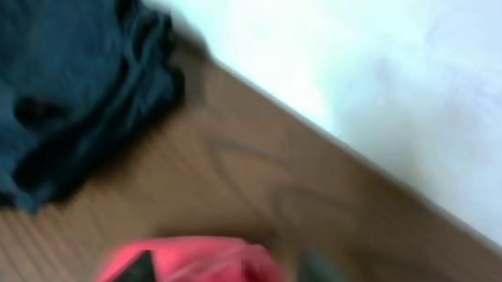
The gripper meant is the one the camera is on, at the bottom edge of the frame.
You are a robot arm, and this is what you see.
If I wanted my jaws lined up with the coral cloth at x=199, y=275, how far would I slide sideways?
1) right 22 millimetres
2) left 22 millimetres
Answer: 2
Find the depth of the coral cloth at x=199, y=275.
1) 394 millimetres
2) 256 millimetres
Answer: 2
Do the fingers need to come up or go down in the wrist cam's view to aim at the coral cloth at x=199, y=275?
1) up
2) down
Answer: 2
